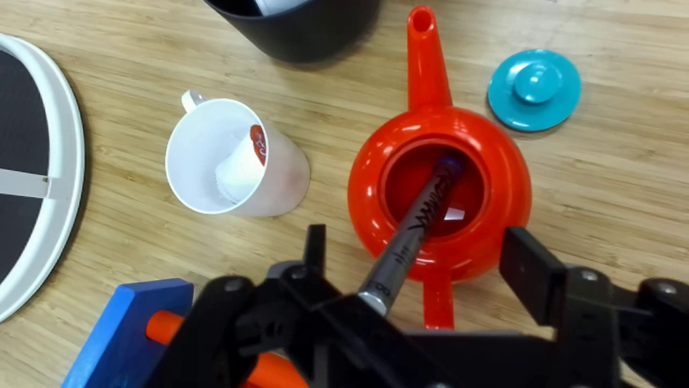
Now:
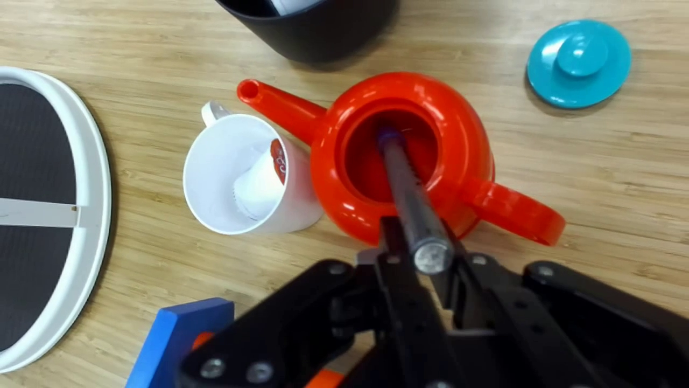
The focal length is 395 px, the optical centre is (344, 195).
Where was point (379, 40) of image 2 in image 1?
[356, 46]
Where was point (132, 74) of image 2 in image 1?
[114, 51]
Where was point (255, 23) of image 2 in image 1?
[239, 22]
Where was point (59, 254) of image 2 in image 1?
[27, 223]
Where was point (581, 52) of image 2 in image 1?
[537, 79]
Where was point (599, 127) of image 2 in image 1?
[547, 152]
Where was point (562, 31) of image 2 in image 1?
[523, 58]
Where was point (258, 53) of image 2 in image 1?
[240, 45]
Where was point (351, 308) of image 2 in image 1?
on the gripper
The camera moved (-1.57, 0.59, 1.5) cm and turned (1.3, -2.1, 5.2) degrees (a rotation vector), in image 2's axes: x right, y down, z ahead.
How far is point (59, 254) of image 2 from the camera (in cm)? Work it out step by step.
Same point in image 1: (27, 223)
Lens distortion: small
With the camera's turn undone = (27, 223) rotated by (-1.3, 2.1, -5.2) degrees = (53, 258)
Parallax in x = 53 - 59 = -6 px, too small to triangulate
Depth ~ 34.5 cm
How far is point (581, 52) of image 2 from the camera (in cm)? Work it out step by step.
Same point in image 1: (537, 79)
Lens distortion: small
With the camera's turn undone = (537, 79) rotated by (-1.3, 2.1, -5.2) degrees = (543, 69)
Parallax in x = 543 - 581 = -38 px
Pixels from centre = 543 - 344 = 199 px
Depth = (focal length * move right - pixels from centre * move ahead) / parallax = (395 * (-1.57) - 199 * 1.5) / (-38) = (-620.15 - 298.5) / (-38) = -918.65 / (-38) = 24.2 cm
